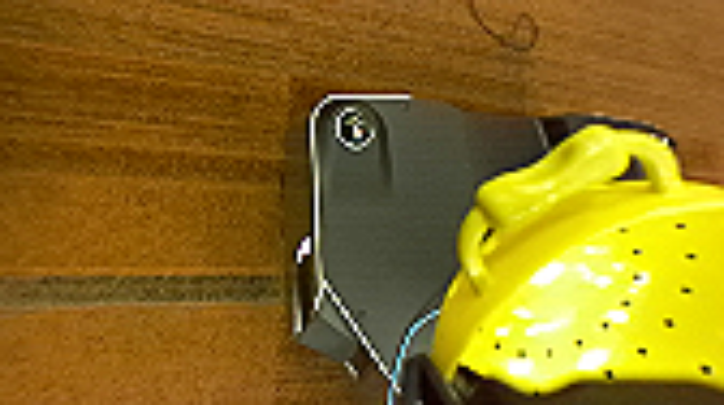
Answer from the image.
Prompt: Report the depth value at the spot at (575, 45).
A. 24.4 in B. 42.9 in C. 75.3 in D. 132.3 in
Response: B. 42.9 in

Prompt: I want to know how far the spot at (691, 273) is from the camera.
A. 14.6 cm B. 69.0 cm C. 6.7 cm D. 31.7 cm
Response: A. 14.6 cm

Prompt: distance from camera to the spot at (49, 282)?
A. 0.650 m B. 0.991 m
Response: A. 0.650 m

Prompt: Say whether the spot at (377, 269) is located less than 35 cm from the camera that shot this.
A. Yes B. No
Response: B. No

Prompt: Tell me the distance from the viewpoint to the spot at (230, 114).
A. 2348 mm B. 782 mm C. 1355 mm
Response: B. 782 mm

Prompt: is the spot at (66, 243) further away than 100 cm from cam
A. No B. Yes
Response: A. No

